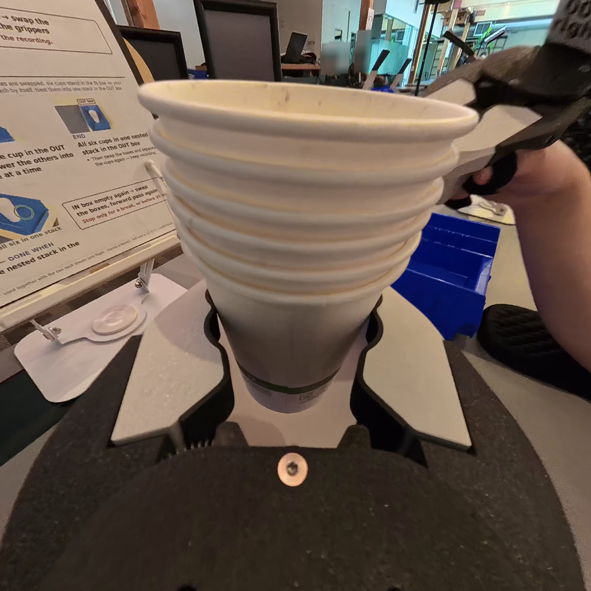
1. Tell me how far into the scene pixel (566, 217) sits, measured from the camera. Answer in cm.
25.0 centimetres
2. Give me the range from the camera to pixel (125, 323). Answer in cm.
37.9 centimetres
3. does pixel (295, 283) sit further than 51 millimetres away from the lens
yes
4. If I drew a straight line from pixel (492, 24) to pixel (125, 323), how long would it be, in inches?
297.0 inches
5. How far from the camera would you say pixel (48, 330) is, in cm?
34.4 centimetres
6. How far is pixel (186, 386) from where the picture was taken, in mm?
70 millimetres
